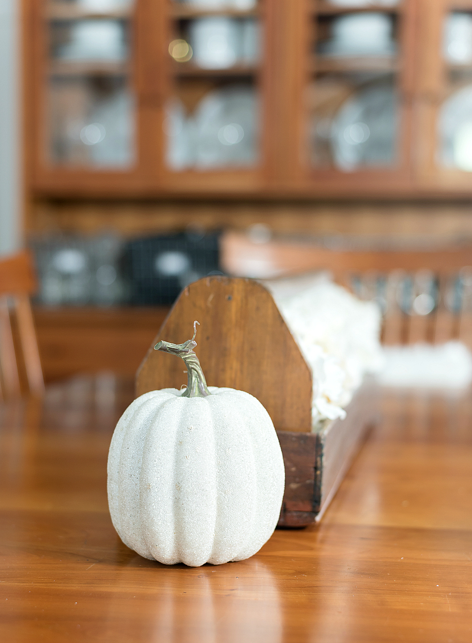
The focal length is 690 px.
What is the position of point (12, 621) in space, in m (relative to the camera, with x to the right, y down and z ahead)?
(-0.12, 0.17, 0.38)

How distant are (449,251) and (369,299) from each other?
0.66 meters

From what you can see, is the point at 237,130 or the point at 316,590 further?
the point at 237,130

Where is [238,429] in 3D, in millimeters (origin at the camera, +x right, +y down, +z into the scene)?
(2, 70, 441)

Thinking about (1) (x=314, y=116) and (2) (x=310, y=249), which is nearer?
(2) (x=310, y=249)

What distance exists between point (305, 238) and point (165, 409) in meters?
2.17

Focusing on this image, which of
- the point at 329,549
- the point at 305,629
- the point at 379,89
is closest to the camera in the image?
the point at 305,629

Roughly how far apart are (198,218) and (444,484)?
86.7 inches

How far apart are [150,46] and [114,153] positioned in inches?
16.0

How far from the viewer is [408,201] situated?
2676mm

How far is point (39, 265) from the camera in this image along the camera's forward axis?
8.48ft

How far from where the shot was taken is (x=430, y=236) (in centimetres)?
266

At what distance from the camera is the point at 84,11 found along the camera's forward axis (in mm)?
2576

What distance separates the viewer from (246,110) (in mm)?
2545

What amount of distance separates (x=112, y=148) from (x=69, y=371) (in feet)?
2.78

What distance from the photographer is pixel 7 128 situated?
2.78 meters

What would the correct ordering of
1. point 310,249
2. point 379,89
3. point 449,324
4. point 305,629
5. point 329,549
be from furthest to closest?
1. point 379,89
2. point 449,324
3. point 310,249
4. point 329,549
5. point 305,629

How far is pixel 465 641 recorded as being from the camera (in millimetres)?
365

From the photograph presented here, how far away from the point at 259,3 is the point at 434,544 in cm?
234

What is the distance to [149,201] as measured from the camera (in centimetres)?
279

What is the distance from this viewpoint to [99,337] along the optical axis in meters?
2.42

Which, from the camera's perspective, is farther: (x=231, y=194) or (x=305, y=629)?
(x=231, y=194)

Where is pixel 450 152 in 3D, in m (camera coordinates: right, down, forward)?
(0.76, -0.60, 2.45)
